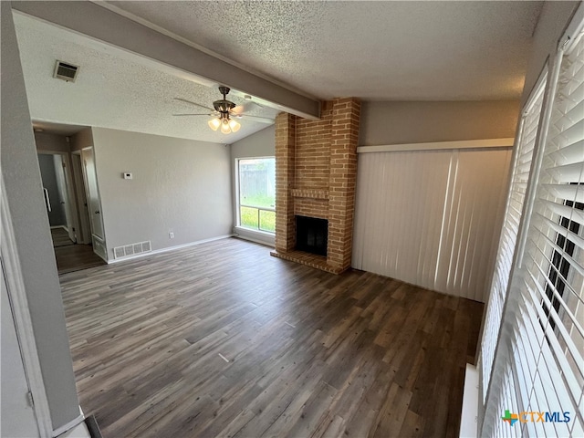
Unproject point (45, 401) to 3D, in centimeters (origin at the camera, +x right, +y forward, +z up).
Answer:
(-146, 142, -107)

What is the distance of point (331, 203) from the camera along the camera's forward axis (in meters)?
3.98

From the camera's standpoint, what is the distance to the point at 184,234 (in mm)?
5352

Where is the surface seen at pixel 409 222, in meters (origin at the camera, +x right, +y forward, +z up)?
(1.71, 3.51, -0.05)

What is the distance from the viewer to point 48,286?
138 cm

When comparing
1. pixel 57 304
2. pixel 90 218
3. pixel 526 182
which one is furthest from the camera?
pixel 90 218

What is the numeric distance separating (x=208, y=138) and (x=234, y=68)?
308 cm

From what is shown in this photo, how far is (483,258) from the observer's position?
9.89ft

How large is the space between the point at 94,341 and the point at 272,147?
4170 millimetres

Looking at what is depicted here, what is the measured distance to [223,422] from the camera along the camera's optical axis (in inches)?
62.6

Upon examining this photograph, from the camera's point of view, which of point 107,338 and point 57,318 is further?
point 107,338

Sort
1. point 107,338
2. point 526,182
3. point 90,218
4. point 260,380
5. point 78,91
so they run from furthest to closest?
1. point 90,218
2. point 78,91
3. point 107,338
4. point 260,380
5. point 526,182

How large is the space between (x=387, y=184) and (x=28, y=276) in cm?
380

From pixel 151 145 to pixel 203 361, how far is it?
13.6ft

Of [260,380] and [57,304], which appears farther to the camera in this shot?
[260,380]

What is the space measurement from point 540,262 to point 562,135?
0.47 m

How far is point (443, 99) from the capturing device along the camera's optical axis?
119 inches

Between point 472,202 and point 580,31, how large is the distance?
108 inches

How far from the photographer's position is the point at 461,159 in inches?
120

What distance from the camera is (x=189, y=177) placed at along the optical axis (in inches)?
208

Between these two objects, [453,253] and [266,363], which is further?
[453,253]

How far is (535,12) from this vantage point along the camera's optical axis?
4.30 ft

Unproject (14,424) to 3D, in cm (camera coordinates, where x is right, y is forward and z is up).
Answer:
(-146, 126, -108)
